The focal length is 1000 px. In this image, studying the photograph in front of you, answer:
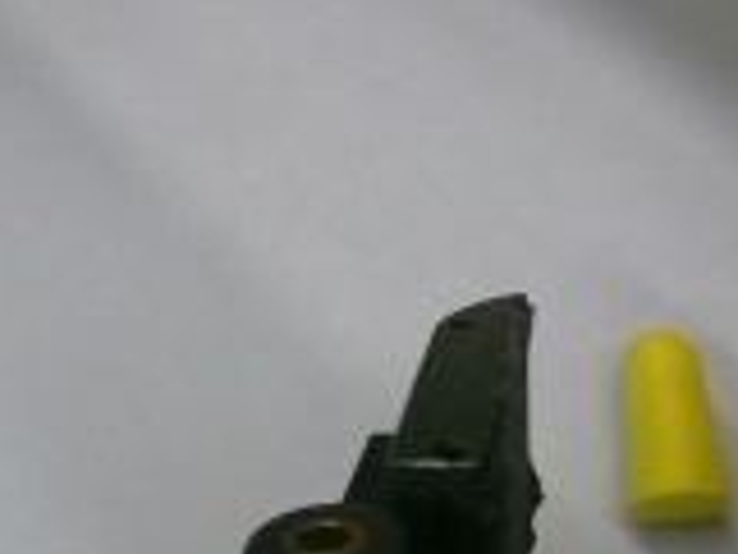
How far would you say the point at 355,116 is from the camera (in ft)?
0.532

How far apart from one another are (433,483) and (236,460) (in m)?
0.068

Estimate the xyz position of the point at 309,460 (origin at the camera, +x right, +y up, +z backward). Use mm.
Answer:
(-7, -24, -134)

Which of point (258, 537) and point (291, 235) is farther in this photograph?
point (291, 235)

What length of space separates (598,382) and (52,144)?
99 millimetres

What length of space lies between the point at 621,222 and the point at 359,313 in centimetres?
3.9

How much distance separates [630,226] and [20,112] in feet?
0.341

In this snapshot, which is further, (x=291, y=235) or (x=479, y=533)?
(x=291, y=235)

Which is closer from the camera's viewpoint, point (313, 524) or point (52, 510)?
point (313, 524)

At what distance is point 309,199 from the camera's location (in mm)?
156

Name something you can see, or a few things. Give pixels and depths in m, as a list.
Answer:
- small yellow foam plug (671, 428): 0.112 m

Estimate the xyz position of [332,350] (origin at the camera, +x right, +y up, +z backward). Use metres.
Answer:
(-0.004, -0.010, -0.142)

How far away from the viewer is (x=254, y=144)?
165mm

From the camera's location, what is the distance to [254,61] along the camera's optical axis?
174 millimetres

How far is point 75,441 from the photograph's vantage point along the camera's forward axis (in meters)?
0.145

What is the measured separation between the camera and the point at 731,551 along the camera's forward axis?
0.112 m

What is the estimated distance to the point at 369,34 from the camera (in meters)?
0.171

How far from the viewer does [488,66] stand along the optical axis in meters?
0.161
